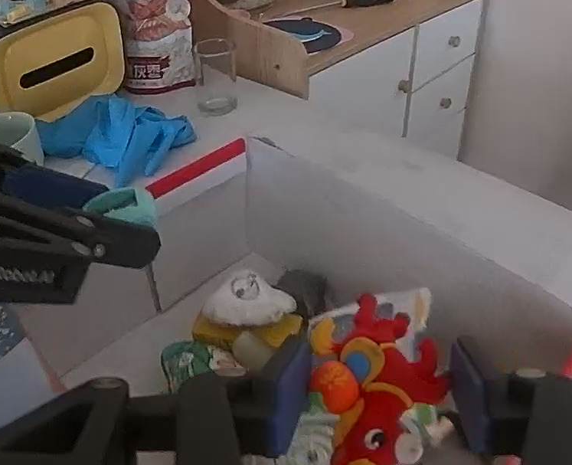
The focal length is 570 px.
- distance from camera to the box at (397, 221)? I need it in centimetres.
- Maybe 34.9 centimetres.
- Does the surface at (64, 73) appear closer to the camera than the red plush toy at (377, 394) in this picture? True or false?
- False
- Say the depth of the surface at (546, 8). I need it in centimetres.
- I'd estimate 100.0 centimetres.
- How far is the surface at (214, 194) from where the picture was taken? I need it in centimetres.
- About 41.9 centimetres from the camera.
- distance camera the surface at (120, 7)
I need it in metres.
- I'd estimate 0.659 metres.
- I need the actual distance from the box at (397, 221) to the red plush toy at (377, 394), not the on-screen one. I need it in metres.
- It comes to 0.223 metres.
